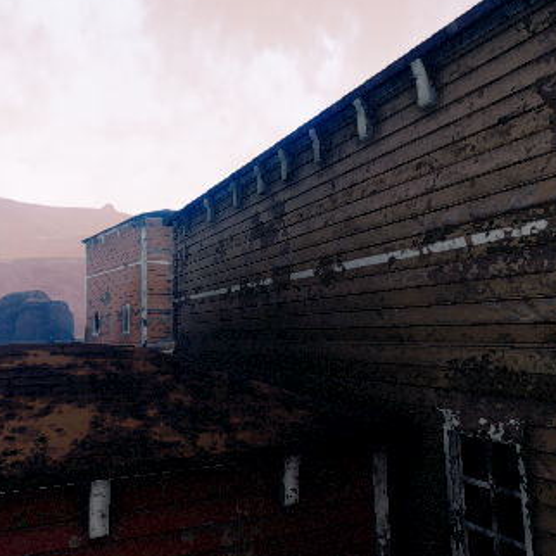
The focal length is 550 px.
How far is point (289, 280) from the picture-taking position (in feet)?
29.0

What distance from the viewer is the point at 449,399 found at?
581 centimetres

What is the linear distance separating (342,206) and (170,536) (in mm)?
4564

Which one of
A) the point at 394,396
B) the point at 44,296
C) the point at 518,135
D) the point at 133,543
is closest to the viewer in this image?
the point at 133,543

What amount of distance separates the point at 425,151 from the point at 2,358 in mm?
5197

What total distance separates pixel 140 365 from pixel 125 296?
20.5 m

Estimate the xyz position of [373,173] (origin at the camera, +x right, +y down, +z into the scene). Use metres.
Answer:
(1.18, -1.32, 6.92)

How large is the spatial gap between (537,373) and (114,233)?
82.4ft

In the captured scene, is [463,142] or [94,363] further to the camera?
[94,363]

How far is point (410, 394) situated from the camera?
20.8 feet

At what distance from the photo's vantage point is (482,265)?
17.8 feet

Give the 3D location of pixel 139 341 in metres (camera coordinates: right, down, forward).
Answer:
(-6.27, 2.75, 24.54)

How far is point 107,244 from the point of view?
92.6ft

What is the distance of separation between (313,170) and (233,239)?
3.15 meters

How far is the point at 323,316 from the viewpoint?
26.1ft

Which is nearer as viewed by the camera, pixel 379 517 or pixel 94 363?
pixel 379 517

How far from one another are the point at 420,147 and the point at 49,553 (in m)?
5.30

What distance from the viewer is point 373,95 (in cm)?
690

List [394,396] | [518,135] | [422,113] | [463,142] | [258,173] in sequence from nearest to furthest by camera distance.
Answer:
[518,135] < [463,142] < [422,113] < [394,396] < [258,173]

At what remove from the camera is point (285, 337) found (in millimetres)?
8946

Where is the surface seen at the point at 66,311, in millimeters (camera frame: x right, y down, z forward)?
(-23035, 3501, 58772)

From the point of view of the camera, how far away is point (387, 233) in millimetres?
6688

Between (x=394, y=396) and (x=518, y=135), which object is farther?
(x=394, y=396)
